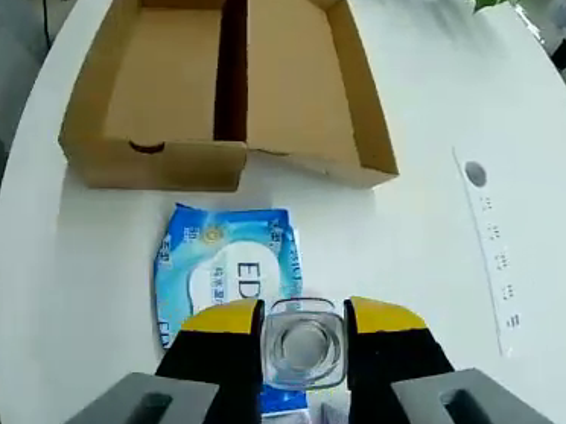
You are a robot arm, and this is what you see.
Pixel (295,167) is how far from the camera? 334 millimeters
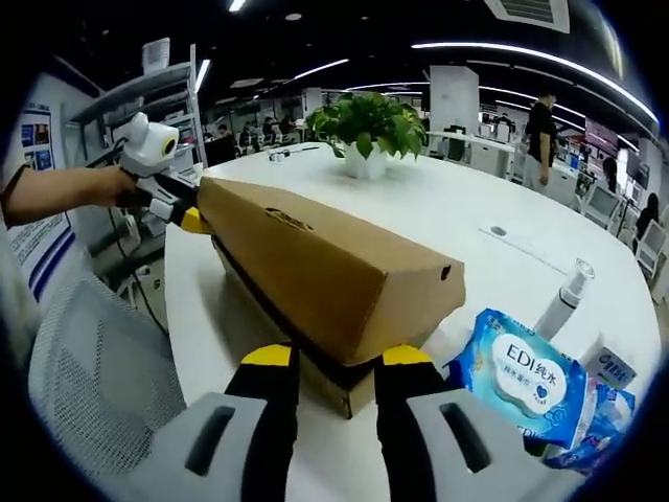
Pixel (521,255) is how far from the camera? 311 millimeters
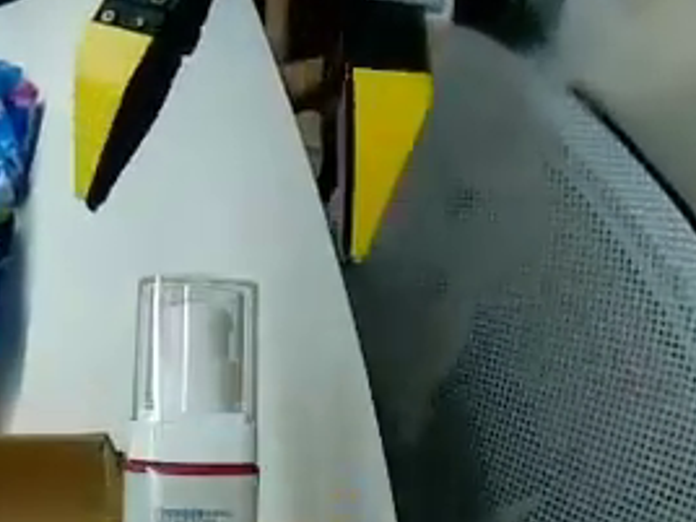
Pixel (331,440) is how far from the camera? 271 millimeters
